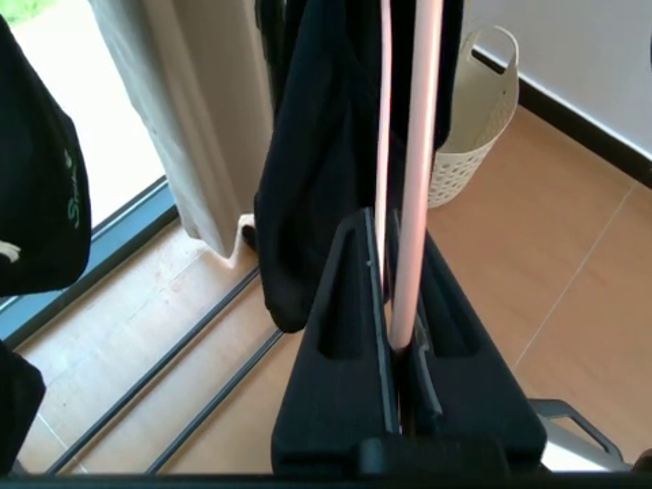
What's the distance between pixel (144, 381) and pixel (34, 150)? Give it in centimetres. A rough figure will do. 78 centimetres
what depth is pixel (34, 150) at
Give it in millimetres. It's 441 millimetres away.
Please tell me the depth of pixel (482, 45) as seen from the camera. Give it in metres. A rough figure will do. 1.17 metres, roughly.
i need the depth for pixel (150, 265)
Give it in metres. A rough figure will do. Depth: 1.23 metres.
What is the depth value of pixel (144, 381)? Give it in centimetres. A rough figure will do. The camera is 108 centimetres from pixel (144, 381).
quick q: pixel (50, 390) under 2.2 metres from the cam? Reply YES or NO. YES
